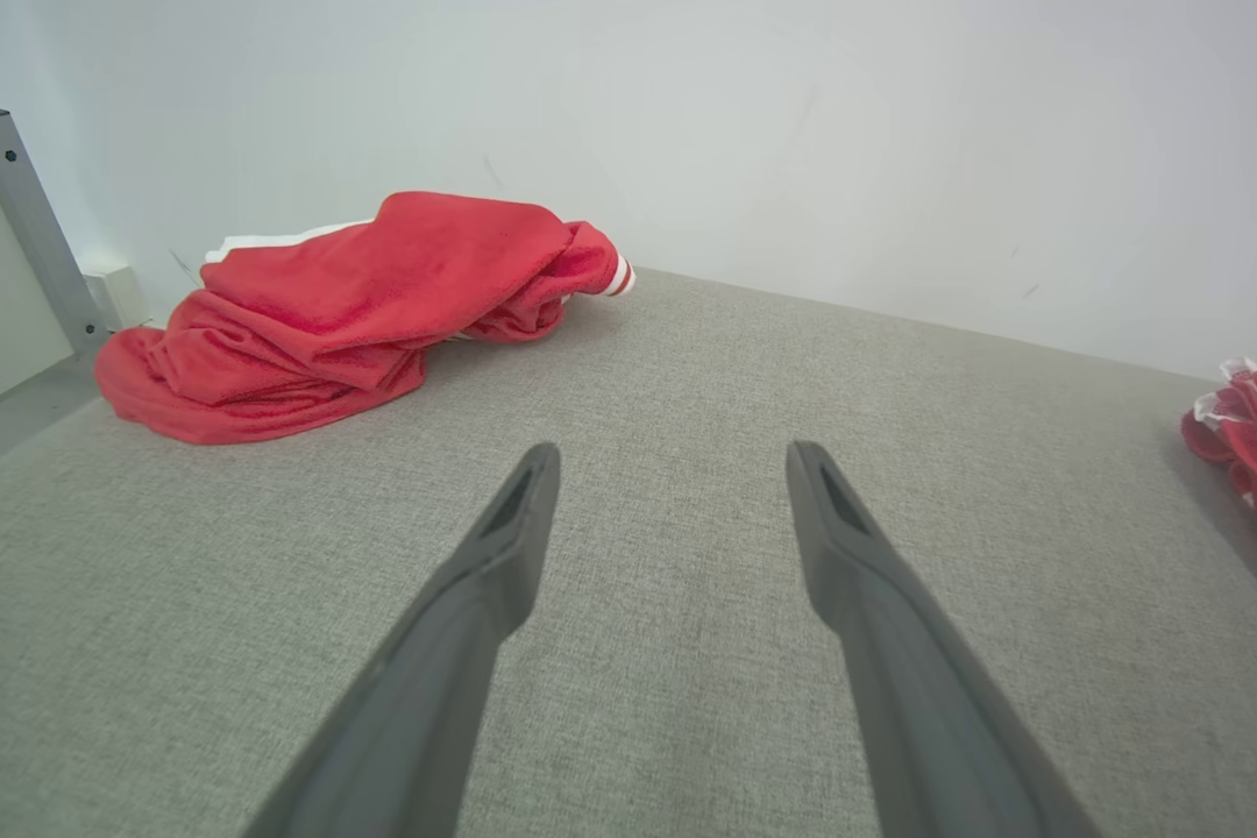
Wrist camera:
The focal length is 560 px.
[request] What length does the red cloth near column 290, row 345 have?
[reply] ~25.2 centimeters
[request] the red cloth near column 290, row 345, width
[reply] ~8.3 centimeters
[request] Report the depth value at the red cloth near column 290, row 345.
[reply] ~23.5 centimeters
